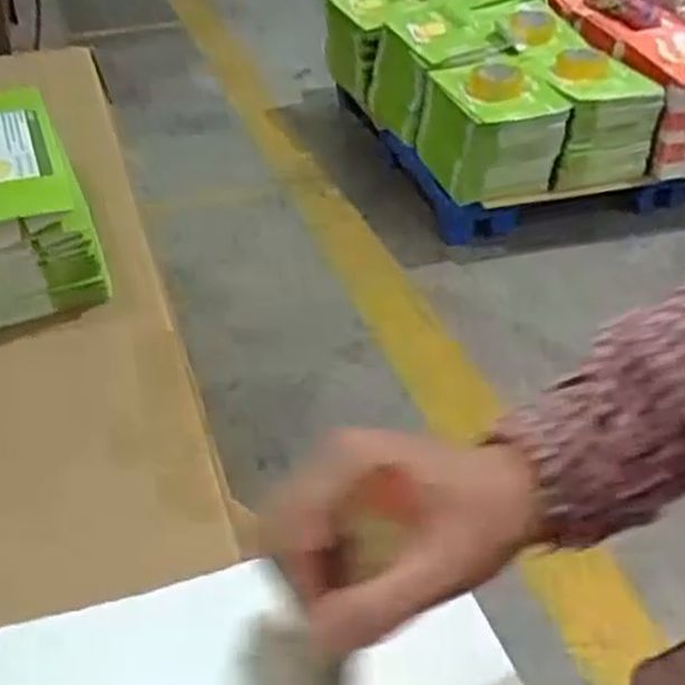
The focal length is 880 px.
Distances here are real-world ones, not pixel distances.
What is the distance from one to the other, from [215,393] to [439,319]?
503 mm

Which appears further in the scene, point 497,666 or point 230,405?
point 230,405

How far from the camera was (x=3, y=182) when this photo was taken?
30.07 inches

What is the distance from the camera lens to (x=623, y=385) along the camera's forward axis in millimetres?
347

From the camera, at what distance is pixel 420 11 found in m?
2.62

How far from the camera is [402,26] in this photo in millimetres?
2596

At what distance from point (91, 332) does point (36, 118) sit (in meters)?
0.28

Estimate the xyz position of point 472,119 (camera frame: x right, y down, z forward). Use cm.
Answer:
(31.0, -53.3, 212.6)

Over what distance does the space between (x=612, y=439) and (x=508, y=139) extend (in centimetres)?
185.7

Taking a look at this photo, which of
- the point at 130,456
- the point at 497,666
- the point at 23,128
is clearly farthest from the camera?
the point at 23,128

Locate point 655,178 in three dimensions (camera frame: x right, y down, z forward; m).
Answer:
(0.812, -0.425, 2.333)

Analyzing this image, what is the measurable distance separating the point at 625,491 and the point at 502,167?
1893 mm

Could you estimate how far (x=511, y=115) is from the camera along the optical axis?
216.4 cm

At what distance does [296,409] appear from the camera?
72.20 inches

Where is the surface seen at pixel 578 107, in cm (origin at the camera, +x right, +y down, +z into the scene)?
(56.2, -56.1, 213.7)

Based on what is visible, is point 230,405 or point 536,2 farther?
point 536,2

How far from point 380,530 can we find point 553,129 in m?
2.00

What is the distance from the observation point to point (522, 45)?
7.898ft

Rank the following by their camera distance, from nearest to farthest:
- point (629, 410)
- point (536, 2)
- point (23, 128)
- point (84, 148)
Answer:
1. point (629, 410)
2. point (23, 128)
3. point (84, 148)
4. point (536, 2)

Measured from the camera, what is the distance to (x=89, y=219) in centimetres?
74.9

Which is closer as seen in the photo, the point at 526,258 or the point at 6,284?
the point at 6,284

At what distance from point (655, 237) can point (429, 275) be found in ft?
2.21

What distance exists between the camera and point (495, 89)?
2176mm
